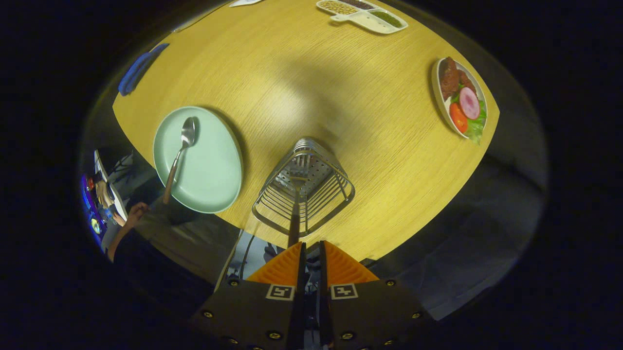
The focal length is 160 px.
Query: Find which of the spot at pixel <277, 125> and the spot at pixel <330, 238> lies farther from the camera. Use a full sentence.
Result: Measured from the camera, the farther of the spot at pixel <277, 125> and the spot at pixel <330, 238> is the spot at pixel <330, 238>.
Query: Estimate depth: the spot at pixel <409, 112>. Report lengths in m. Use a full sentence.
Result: The camera sees the spot at pixel <409, 112> at a depth of 0.200 m.
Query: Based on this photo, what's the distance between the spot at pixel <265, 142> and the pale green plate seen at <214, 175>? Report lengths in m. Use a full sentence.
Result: The vector from the spot at pixel <265, 142> to the pale green plate seen at <214, 175> has a length of 0.112 m.
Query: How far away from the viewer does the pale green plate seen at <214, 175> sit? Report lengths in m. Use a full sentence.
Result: In camera coordinates, the pale green plate seen at <214, 175> has a depth of 0.226 m.
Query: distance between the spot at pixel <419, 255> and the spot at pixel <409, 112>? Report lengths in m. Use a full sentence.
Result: The distance of the spot at pixel <419, 255> from the spot at pixel <409, 112> is about 0.471 m.
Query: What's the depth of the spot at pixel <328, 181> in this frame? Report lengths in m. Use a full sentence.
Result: Measured from the camera, the spot at pixel <328, 181> is 0.243 m away.
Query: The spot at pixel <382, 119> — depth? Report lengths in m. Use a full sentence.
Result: From the look of it, the spot at pixel <382, 119> is 0.207 m from the camera.
